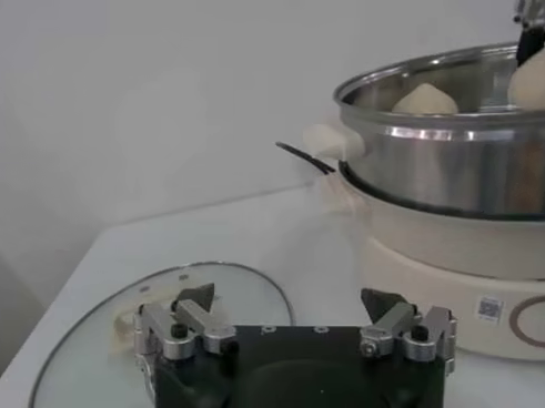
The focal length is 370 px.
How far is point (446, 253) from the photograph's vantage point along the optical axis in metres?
0.286

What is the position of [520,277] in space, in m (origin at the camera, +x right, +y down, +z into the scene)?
(0.183, 0.055, 0.269)

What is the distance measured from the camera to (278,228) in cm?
57.7

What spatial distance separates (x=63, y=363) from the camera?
391 millimetres

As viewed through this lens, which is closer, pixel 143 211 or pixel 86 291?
pixel 86 291

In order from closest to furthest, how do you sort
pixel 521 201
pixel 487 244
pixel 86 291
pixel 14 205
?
pixel 521 201
pixel 487 244
pixel 86 291
pixel 14 205

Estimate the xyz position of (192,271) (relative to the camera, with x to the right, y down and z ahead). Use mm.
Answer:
(-112, 94, 508)

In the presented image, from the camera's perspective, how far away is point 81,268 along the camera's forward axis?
57.2 centimetres

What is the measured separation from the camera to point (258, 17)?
560mm

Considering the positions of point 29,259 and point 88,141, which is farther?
point 29,259

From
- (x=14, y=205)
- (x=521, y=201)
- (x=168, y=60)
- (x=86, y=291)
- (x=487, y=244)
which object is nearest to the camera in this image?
(x=521, y=201)

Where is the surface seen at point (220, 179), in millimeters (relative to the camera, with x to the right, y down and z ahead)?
(-96, -46, 676)

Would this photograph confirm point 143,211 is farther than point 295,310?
Yes

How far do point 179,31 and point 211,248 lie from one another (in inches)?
13.33

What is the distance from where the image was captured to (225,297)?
17.53 inches

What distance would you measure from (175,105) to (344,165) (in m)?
0.363

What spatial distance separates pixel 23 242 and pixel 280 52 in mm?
593

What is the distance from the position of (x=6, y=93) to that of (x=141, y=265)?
0.356 metres

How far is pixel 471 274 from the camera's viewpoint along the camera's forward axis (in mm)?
287

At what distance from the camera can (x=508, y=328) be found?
0.943 feet

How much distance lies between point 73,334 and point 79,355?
4.5cm

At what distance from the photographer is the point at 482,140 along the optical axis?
0.231 m

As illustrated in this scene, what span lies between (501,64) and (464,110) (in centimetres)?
6.2
